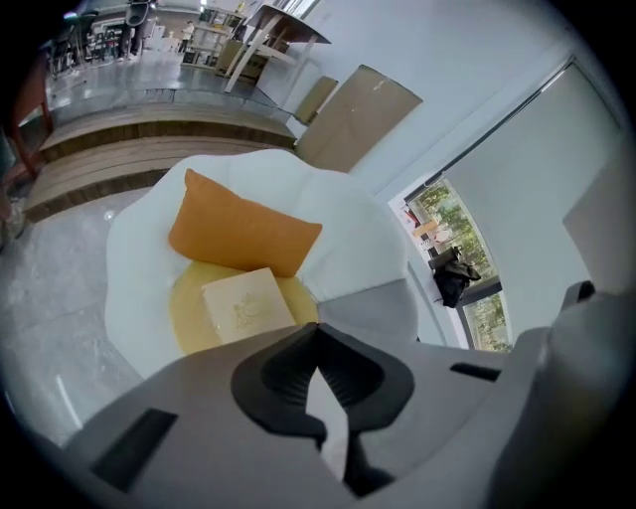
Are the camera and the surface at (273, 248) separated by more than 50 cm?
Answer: no
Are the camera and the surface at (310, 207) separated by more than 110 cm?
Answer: no
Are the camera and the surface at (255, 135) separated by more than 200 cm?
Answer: no
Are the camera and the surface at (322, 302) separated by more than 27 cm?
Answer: yes
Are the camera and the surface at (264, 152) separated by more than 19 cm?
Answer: yes
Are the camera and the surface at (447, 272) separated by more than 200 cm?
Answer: no
